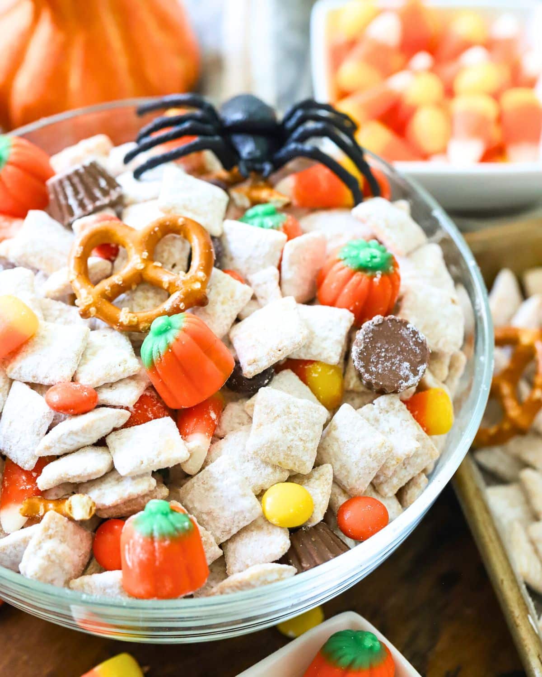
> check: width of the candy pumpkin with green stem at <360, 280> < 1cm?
Nope.
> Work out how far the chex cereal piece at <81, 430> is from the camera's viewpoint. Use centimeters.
22.2cm.
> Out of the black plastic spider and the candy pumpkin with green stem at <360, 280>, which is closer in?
The candy pumpkin with green stem.
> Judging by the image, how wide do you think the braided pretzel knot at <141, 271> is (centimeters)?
3.4cm.
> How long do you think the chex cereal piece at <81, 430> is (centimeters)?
2.2cm.
